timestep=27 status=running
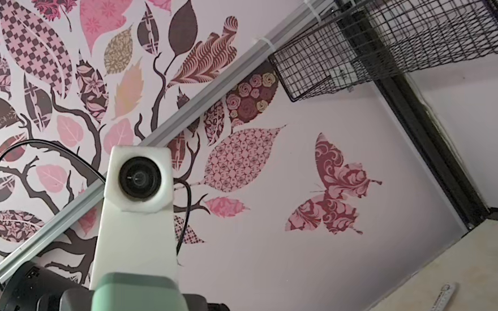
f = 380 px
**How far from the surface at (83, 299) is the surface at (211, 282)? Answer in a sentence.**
The Euclidean distance from the surface at (211, 282) to the surface at (83, 299) measures 586 mm.

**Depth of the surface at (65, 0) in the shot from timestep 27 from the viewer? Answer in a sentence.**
The surface at (65, 0) in the shot from timestep 27 appears at a camera distance of 621 mm.

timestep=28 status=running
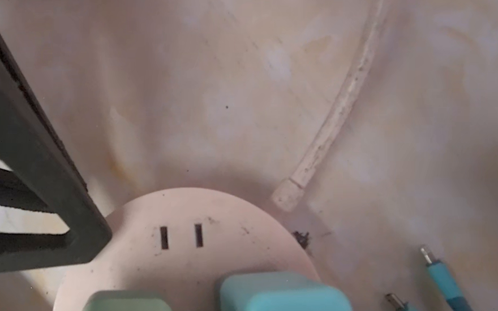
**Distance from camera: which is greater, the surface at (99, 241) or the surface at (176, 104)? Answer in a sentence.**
Comparing the surface at (99, 241) with the surface at (176, 104), the object at greater depth is the surface at (176, 104).

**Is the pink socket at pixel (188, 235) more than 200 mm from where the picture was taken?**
No

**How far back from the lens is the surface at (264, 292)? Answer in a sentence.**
The camera's distance to the surface at (264, 292) comes out to 98 mm.

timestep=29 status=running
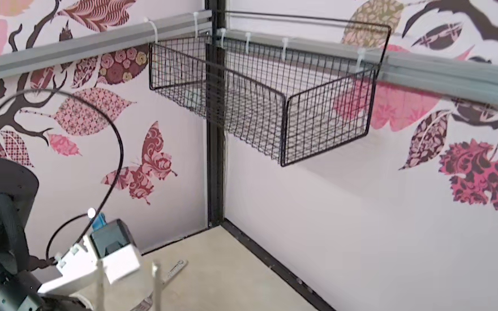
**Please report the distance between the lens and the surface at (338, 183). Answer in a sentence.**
The distance from the camera to the surface at (338, 183) is 714 mm.

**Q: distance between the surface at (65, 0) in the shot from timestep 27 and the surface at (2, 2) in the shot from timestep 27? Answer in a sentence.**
The surface at (2, 2) in the shot from timestep 27 lies at a distance from the surface at (65, 0) in the shot from timestep 27 of about 108 mm.

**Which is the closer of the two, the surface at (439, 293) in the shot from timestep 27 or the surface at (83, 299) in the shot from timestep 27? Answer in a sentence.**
Checking the surface at (439, 293) in the shot from timestep 27 against the surface at (83, 299) in the shot from timestep 27, the one with less depth is the surface at (83, 299) in the shot from timestep 27.

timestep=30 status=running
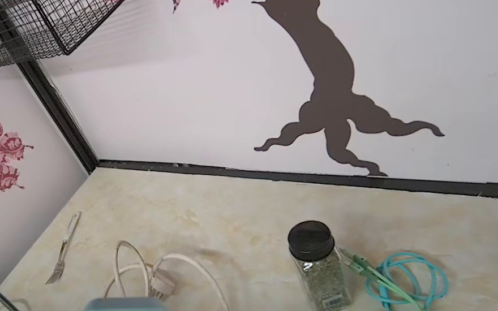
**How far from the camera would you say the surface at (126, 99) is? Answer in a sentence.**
The surface at (126, 99) appears at a camera distance of 753 mm.

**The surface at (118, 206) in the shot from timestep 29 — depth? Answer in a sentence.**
The camera sees the surface at (118, 206) in the shot from timestep 29 at a depth of 824 mm.

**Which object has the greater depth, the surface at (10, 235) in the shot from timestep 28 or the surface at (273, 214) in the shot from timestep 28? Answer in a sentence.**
Of the surface at (10, 235) in the shot from timestep 28 and the surface at (273, 214) in the shot from timestep 28, the more distant from the viewpoint is the surface at (273, 214) in the shot from timestep 28.

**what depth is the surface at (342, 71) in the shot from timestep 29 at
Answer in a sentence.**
Seen from the camera, the surface at (342, 71) in the shot from timestep 29 lies at a depth of 616 mm.

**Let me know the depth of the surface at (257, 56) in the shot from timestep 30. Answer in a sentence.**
The surface at (257, 56) in the shot from timestep 30 sits 602 mm from the camera.

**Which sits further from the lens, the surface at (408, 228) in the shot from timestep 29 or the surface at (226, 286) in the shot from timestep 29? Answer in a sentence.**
In terms of distance to the camera, between the surface at (226, 286) in the shot from timestep 29 and the surface at (408, 228) in the shot from timestep 29 the larger belongs to the surface at (226, 286) in the shot from timestep 29.

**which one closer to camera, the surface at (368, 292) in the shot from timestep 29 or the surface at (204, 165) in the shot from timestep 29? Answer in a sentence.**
Of the two, the surface at (368, 292) in the shot from timestep 29 and the surface at (204, 165) in the shot from timestep 29, the one nearest the camera is the surface at (368, 292) in the shot from timestep 29.

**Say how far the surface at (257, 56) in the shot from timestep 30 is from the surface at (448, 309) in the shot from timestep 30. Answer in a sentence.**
The actual distance between the surface at (257, 56) in the shot from timestep 30 and the surface at (448, 309) in the shot from timestep 30 is close to 370 mm.

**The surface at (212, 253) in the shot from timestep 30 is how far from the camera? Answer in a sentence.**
From where the picture was taken, the surface at (212, 253) in the shot from timestep 30 is about 582 mm away.

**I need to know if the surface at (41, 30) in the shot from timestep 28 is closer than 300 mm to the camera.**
Yes

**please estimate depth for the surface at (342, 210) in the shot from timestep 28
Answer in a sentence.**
By my estimate, the surface at (342, 210) in the shot from timestep 28 is 185 mm from the camera.

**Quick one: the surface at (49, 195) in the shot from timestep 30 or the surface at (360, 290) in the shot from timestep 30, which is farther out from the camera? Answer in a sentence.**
Seen from the camera, of the surface at (360, 290) in the shot from timestep 30 and the surface at (49, 195) in the shot from timestep 30 the further one is the surface at (49, 195) in the shot from timestep 30.

